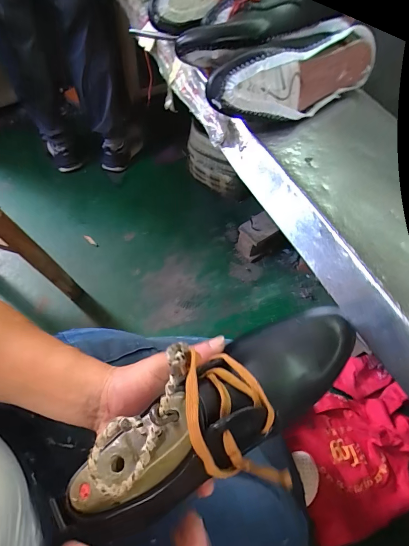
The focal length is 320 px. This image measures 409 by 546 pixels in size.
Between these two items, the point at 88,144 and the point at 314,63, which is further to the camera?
the point at 88,144

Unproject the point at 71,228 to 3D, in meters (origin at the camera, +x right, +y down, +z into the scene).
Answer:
(-0.497, -0.168, 1.200)

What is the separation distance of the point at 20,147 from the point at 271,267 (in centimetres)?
113.0

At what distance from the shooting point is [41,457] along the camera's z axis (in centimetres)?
34.3

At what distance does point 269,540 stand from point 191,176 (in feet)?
3.740

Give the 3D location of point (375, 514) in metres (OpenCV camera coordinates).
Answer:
(0.404, 0.571, 0.759)

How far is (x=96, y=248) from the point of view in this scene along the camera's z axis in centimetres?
116.3

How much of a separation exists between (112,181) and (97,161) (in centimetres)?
9.2

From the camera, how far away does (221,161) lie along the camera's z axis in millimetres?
1098

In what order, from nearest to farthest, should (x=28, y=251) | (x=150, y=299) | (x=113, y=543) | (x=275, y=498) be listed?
(x=113, y=543), (x=275, y=498), (x=28, y=251), (x=150, y=299)

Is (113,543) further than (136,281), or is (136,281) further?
(136,281)

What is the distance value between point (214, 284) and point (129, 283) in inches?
11.19

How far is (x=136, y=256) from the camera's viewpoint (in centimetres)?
112.4

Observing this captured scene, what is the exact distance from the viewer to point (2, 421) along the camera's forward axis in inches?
13.22

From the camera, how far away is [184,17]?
505 mm

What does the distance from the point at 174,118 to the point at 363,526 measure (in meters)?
1.266

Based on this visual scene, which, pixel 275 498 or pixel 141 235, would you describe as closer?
pixel 275 498

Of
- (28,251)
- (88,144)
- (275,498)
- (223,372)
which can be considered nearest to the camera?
(223,372)

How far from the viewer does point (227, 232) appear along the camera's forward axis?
113.1cm

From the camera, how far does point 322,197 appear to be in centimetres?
37.7

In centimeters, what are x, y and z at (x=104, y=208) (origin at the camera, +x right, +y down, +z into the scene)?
(-38.7, -24.9, 124.5)

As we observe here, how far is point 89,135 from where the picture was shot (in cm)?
116.2

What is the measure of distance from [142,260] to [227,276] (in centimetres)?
29.7
